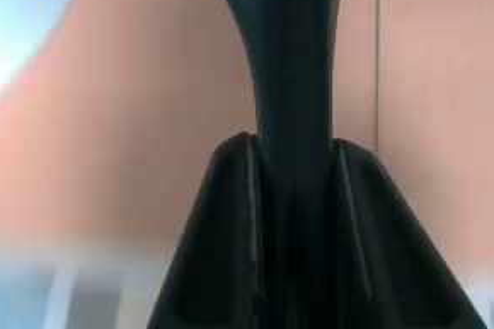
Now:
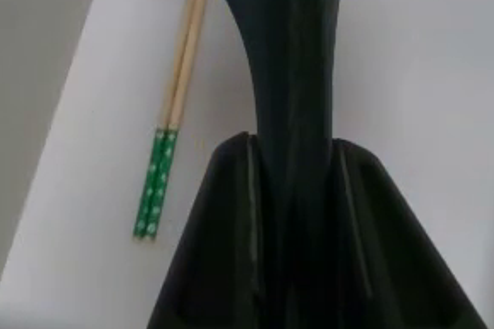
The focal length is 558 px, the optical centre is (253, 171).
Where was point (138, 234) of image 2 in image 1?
out of view
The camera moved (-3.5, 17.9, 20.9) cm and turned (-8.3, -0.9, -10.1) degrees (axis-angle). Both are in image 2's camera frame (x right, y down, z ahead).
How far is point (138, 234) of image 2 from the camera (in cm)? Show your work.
Match in image 1: out of view, so can't triangulate
Estimated depth ≈ 36.7 cm
